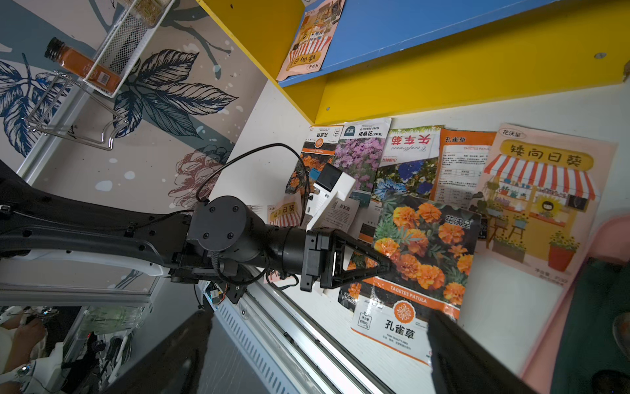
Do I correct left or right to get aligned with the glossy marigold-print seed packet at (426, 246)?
Easy: right.

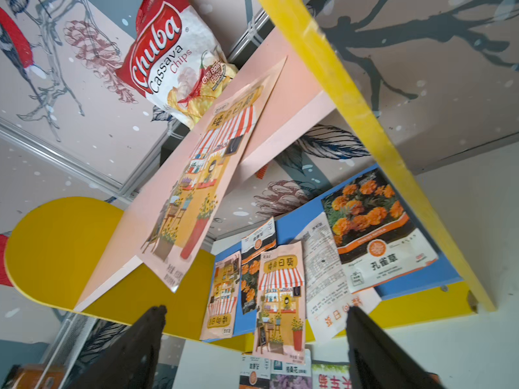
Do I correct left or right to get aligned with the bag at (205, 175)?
Easy: left.

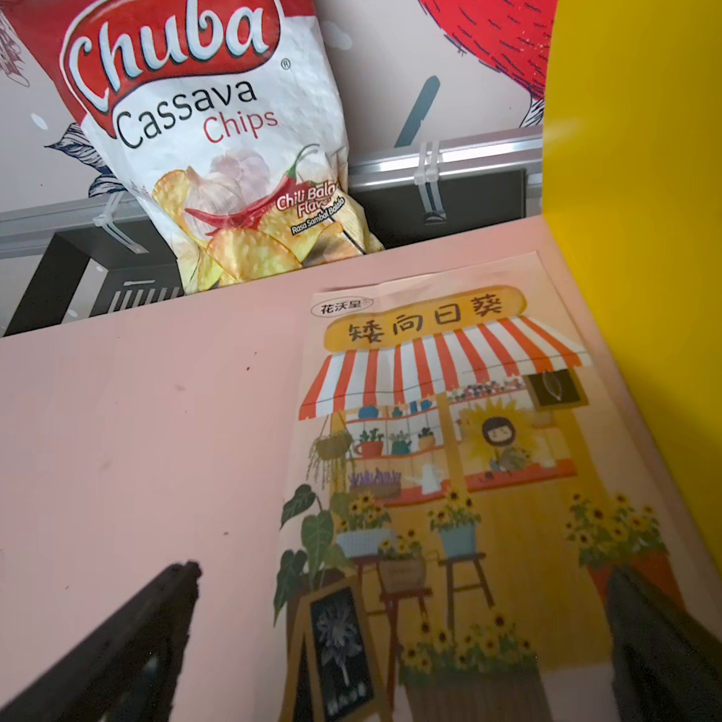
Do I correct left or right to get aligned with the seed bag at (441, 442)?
Easy: right.

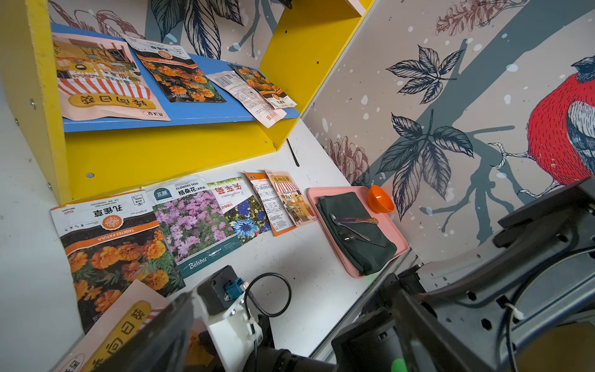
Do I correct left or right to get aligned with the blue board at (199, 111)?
Easy: left.

